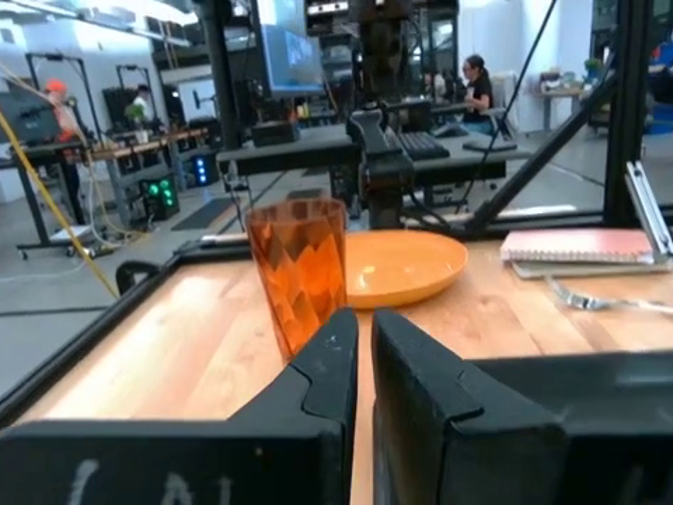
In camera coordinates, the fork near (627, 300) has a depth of 0.495 m.
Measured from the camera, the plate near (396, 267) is 0.653 m away.
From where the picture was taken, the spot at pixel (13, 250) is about 4.534 m away.
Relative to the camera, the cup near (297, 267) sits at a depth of 0.370 m.
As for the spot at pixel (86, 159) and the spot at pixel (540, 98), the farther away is the spot at pixel (540, 98).
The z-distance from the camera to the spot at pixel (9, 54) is 4.782 m.
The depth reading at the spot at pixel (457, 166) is 1.113 m.
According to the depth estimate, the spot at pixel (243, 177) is 1.200 m from the camera.
